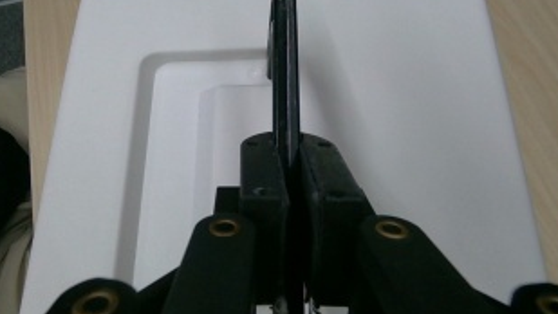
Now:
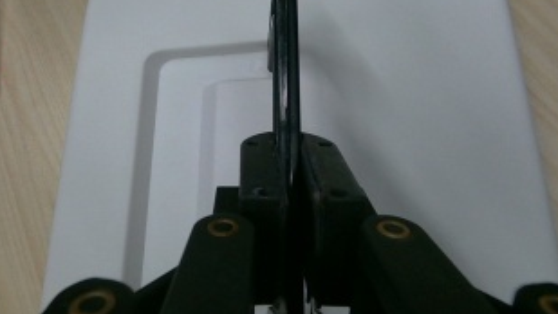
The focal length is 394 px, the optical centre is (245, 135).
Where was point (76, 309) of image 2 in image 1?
on the gripper
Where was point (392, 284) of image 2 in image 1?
on the gripper
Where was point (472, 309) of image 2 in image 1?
on the gripper
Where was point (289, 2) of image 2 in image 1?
moved
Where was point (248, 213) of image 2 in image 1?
on the gripper
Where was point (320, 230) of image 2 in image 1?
on the gripper
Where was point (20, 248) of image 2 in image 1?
out of view
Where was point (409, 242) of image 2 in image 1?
on the gripper
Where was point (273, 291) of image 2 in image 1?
on the gripper
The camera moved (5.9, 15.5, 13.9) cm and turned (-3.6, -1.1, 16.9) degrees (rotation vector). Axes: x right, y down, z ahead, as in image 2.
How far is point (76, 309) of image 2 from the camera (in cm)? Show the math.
Same point in image 1: it moves with the camera, so can't triangulate
Estimated depth ≈ 5.5 cm
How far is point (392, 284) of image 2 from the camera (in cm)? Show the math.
Same point in image 1: it moves with the camera, so can't triangulate
Estimated depth ≈ 5.8 cm
